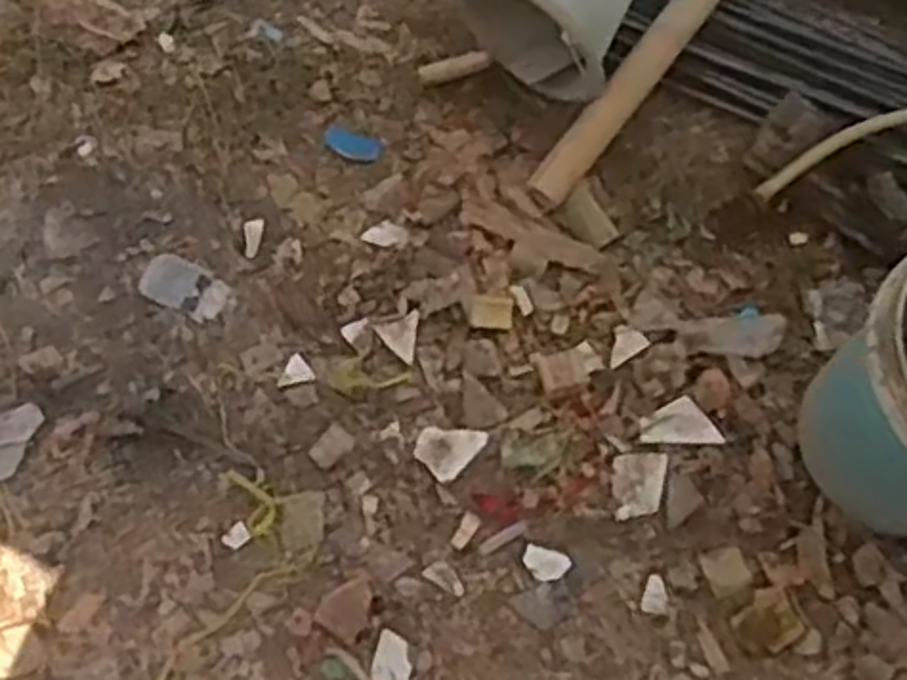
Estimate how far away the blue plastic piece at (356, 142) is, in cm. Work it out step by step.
Edge pixels: (322, 137), (382, 157)
Actual span ≈ 9.9 cm
Apparent span = √((382 - 322)² + (157 - 137)²) = 63 px
Focal length ≈ 1110 px
Distance = focal length × actual span / apparent span = 1110 × 9.9 / 63 = 174.4 cm
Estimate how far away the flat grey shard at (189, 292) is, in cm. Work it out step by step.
Edge pixels: (144, 269), (227, 307)
Actual span ≈ 13.5 cm
Apparent span = √((227 - 144)² + (307 - 269)²) = 91 px
Distance = focal length × actual span / apparent span = 1110 × 13.5 / 91 = 164.7 cm
